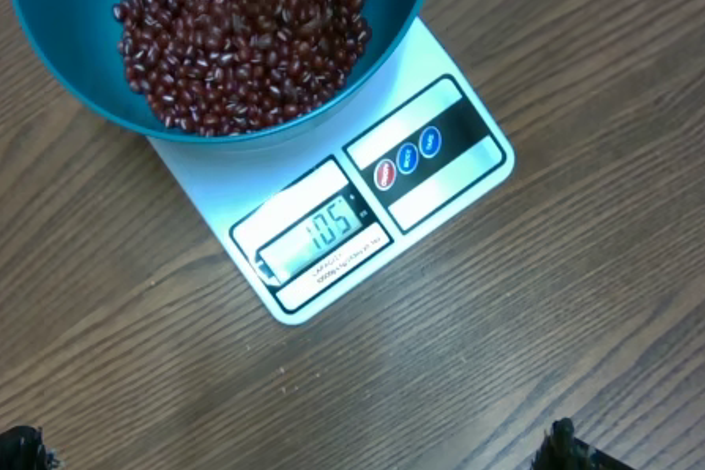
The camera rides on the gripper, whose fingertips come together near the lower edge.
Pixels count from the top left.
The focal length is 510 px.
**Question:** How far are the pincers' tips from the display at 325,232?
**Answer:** 0.182 m

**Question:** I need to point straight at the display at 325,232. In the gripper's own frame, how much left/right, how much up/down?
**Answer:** 0.014 m right, 0.025 m down

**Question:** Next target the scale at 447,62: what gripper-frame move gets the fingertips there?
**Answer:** 0.077 m right, 0.055 m up, 0.216 m forward

